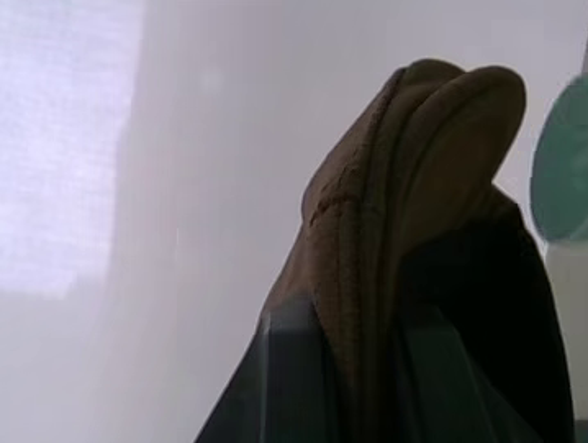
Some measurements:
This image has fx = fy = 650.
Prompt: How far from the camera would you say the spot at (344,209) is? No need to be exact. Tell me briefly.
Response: Close to 8 cm.

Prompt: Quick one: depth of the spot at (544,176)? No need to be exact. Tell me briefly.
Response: Close to 52 cm.

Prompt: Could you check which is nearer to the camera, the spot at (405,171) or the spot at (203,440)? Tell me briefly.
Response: Closer: the spot at (203,440)

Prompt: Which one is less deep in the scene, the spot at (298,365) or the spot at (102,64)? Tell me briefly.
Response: The closer one is the spot at (298,365).

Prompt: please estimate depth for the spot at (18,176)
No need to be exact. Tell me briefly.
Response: Depth: 63 cm.

